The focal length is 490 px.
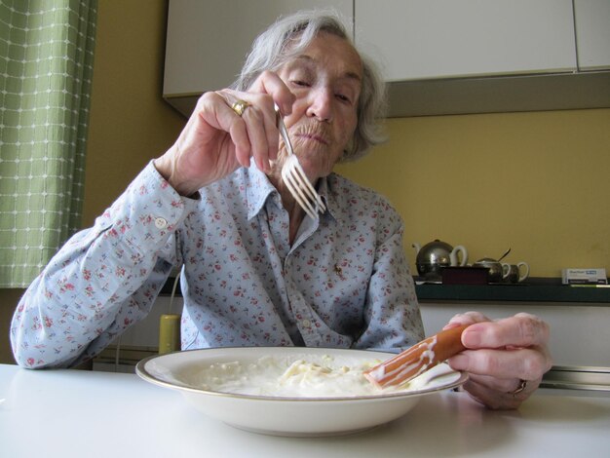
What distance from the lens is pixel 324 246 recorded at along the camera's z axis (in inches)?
41.5

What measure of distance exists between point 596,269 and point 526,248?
0.27 m

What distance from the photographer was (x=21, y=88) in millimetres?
1339

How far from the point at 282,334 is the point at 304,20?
0.71m

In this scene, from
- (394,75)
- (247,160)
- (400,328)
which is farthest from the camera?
(394,75)

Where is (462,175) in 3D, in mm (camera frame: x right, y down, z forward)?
(716, -242, 2250)

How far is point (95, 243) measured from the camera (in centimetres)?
66

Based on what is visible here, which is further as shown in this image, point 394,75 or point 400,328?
point 394,75

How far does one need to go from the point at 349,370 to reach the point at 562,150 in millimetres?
1982

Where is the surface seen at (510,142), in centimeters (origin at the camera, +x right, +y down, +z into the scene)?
(92, -39, 221)

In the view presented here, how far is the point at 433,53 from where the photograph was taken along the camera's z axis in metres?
1.88

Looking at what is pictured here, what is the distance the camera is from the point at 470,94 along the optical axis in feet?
6.64

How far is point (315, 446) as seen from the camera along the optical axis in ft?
1.40

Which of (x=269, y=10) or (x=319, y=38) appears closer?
(x=319, y=38)

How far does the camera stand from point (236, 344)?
36.3 inches

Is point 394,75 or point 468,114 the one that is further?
point 468,114

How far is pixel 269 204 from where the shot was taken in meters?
1.00

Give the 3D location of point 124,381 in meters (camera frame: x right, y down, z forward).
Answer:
(-0.24, 0.20, 0.65)

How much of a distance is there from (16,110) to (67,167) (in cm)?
20

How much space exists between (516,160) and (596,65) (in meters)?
0.53

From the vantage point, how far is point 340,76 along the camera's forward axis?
3.61ft

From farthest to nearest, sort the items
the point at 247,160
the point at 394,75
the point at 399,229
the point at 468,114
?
1. the point at 468,114
2. the point at 394,75
3. the point at 399,229
4. the point at 247,160

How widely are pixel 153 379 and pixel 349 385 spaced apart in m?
0.19
